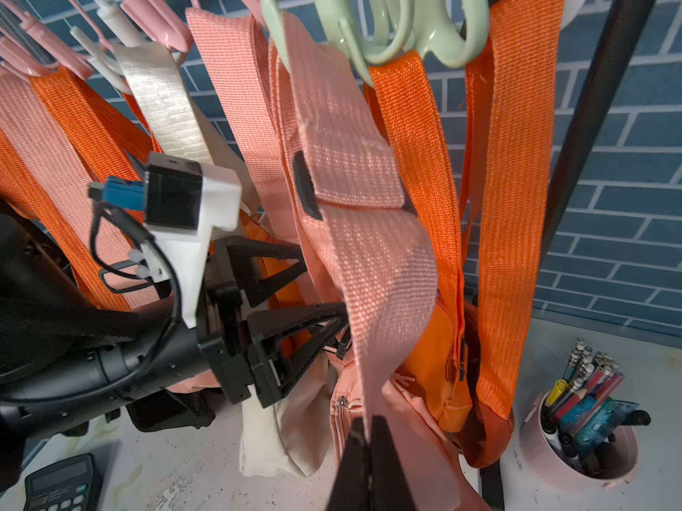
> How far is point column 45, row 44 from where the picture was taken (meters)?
It's roughly 0.237 m from the lens.
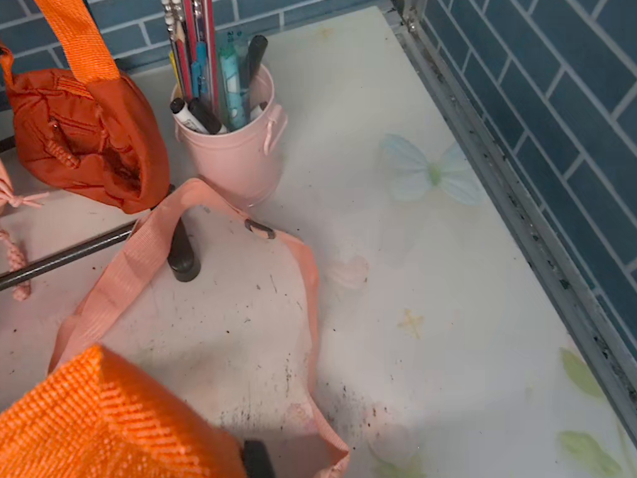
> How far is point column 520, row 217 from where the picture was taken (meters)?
It's roughly 0.487 m from the lens.
